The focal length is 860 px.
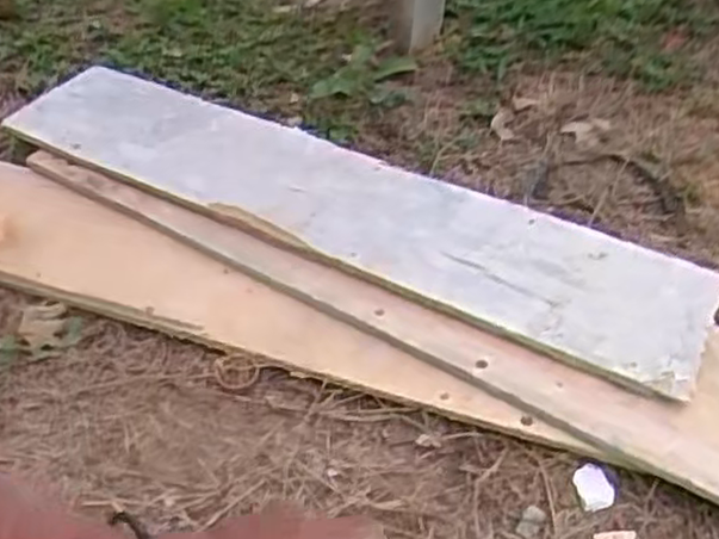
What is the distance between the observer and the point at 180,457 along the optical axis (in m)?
0.576

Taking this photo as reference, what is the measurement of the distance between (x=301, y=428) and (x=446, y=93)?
1.366ft

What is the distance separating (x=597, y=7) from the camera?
91.1 centimetres

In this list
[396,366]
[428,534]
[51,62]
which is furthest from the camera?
[51,62]

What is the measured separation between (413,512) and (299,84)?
1.662 feet

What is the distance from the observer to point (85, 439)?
591 millimetres

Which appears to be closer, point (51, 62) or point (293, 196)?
point (293, 196)

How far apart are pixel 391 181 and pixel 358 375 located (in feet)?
0.627

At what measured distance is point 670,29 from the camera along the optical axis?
873 mm

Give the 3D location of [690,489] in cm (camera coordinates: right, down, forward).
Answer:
(19.5, 13.0, 51.5)

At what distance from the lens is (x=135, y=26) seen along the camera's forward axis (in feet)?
3.374

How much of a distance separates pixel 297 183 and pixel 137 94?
0.234 meters

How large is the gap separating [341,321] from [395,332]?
1.66 inches

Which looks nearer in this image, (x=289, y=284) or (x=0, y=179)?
(x=289, y=284)

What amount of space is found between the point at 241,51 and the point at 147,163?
0.257 m

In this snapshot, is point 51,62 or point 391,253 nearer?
point 391,253

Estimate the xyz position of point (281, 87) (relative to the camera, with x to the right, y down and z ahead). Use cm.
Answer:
(-8.1, -18.9, 89.0)

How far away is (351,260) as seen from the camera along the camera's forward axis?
0.650 m

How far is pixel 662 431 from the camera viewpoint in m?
0.534

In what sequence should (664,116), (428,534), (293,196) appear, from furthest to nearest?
(664,116), (293,196), (428,534)

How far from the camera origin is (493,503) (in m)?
0.540

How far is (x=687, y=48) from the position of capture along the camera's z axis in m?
0.851

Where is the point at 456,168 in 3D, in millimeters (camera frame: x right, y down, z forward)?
(87, -91, 783)
